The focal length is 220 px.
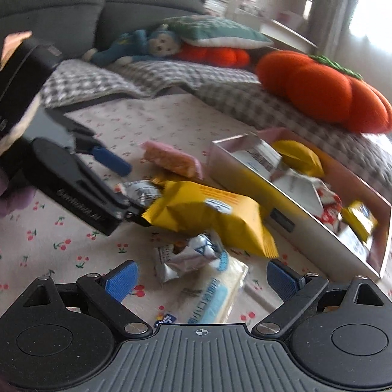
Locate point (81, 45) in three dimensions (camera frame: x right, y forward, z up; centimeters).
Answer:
(-46.5, 67.3, 61.4)

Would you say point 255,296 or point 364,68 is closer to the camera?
point 255,296

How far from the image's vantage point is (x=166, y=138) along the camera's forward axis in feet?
1.211

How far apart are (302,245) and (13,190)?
0.278m

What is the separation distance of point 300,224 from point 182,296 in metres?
0.139

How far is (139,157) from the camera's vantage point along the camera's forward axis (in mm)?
314

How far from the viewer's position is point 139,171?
29.0 cm

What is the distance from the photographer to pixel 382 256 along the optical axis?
18.8 cm

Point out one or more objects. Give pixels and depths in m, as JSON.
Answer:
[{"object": "white packet", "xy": [218, 289], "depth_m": 0.152}]

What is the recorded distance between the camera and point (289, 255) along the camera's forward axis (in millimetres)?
217

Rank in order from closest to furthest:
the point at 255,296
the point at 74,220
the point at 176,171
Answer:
1. the point at 255,296
2. the point at 74,220
3. the point at 176,171

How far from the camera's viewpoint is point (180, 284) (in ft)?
0.575

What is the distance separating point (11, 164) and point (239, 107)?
0.454m

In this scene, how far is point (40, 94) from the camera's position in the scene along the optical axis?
35.5cm

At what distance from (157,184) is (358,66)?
2228 millimetres

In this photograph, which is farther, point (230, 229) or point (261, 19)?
point (261, 19)

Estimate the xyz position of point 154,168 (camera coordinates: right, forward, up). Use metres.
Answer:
(-0.055, 0.299, 0.037)

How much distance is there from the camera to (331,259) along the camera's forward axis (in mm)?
195
